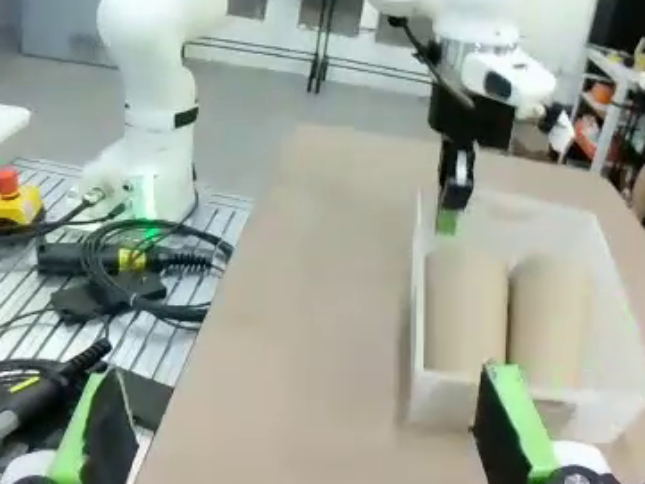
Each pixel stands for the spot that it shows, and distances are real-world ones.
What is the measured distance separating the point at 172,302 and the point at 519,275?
1.533 ft

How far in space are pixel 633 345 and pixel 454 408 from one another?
0.178 meters

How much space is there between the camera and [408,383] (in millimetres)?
575

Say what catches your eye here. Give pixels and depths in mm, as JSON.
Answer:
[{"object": "basket", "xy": [628, 367], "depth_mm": 537}]

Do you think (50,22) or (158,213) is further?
(50,22)

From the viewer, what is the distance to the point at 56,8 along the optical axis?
3671 mm

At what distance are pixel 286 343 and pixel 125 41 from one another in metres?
0.478

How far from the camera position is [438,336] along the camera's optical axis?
1.739 feet

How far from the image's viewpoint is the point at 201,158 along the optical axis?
283.8cm

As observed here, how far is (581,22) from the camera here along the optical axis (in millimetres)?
3812

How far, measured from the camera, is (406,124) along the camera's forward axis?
3618 mm

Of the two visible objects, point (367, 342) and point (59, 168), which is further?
point (59, 168)

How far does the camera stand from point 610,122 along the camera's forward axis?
2.831 meters

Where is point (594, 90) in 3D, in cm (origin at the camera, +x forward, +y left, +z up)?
(313.1, -142.3, 77.1)

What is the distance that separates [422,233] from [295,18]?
3574 mm

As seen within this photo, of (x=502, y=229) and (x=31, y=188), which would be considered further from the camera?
(x=31, y=188)

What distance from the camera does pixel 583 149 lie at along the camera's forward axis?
125.67 inches

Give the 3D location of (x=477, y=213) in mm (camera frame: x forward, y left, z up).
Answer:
(707, -172, 30)
